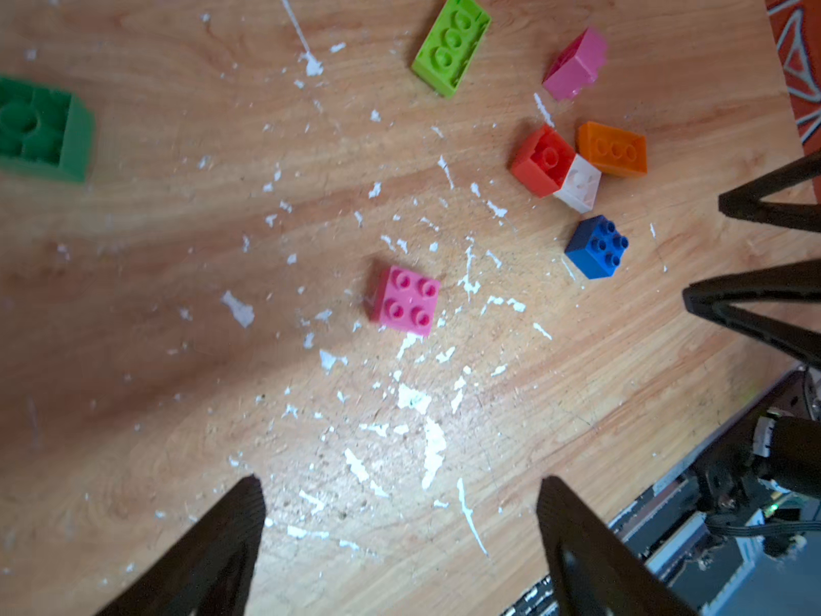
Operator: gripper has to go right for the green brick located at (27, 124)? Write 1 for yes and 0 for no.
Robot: 0
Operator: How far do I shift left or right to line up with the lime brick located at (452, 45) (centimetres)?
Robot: I'd say 3.6cm to the right.
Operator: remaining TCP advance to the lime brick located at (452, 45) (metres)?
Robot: Still 0.215m.
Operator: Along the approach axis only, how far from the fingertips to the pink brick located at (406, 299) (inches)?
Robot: The pink brick located at (406, 299) is 4.4in ahead.
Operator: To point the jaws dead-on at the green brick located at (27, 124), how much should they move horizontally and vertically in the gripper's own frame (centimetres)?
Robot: Go 15.4cm to the left and 8.3cm up.
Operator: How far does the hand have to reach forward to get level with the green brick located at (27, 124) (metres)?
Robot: 0.096m or so.
